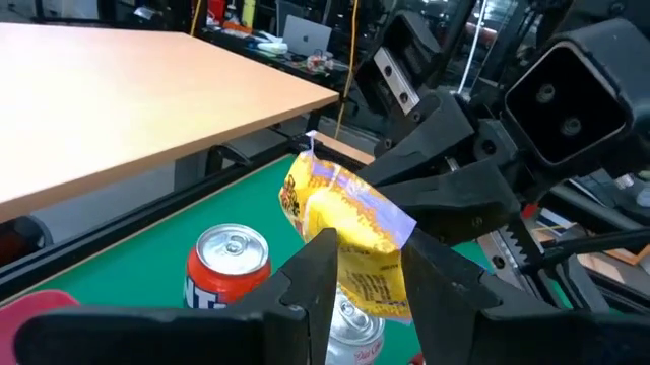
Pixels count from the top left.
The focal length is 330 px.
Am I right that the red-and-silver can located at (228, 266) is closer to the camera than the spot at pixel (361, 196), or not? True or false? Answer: false
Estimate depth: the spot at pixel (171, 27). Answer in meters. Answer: I'd estimate 1.951 m.
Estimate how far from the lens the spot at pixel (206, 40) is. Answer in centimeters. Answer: Approximately 196.8 cm.
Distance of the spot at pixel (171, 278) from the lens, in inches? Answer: I'd estimate 14.2 in.
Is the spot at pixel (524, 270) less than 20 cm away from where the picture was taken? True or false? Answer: true
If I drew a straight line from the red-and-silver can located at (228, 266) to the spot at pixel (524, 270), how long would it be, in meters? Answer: Roughly 0.186 m.
